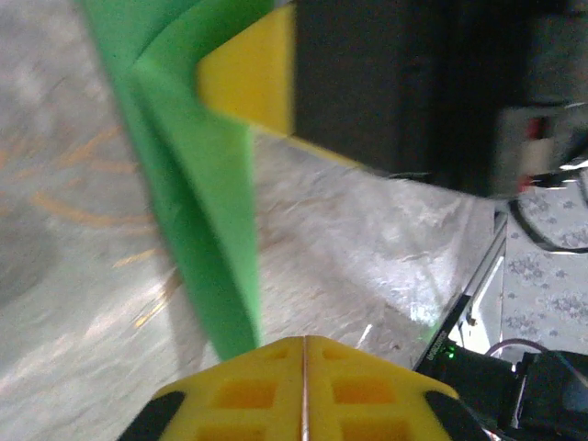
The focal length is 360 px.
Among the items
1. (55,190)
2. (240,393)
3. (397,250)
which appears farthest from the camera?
(397,250)

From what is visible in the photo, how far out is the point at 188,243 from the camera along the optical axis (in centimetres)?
12.7

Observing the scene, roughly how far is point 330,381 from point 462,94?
8.8 centimetres

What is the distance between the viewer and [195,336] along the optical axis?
13.6 cm

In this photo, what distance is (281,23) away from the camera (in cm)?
9.7

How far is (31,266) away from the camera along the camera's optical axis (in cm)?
9.4

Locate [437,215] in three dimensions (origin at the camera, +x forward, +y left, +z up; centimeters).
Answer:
(32.4, -12.6, 0.5)

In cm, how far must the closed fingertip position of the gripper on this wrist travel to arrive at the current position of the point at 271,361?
1.9

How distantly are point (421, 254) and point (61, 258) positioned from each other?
0.268m

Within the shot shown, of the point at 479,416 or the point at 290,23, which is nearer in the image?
the point at 290,23

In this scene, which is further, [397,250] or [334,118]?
[397,250]

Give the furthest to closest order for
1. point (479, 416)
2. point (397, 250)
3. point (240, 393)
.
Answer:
point (479, 416) > point (397, 250) > point (240, 393)

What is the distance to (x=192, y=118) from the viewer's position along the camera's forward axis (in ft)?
0.398

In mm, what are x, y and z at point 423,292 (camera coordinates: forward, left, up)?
(318, -110, -63)

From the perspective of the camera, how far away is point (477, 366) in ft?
1.089

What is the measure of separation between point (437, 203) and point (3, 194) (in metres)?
0.306

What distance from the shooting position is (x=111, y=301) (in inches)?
4.36

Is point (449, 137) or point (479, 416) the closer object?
point (449, 137)

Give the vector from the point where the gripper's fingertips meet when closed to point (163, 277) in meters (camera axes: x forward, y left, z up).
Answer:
(0.030, 0.048, 0.016)

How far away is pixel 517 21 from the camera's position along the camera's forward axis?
0.087 m

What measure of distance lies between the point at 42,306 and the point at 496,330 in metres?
0.656

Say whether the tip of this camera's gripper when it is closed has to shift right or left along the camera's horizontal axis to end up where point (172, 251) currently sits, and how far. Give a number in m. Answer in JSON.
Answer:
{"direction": "left", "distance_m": 0.045}

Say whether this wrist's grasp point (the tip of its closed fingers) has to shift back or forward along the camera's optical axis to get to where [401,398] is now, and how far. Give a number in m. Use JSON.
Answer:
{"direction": "back", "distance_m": 0.030}

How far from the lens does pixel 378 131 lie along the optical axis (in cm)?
10.5

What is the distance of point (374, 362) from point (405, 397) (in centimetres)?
1.2

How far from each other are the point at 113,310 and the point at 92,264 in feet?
0.054

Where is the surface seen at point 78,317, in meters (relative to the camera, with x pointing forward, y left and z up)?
(0.104, 0.064, -0.028)
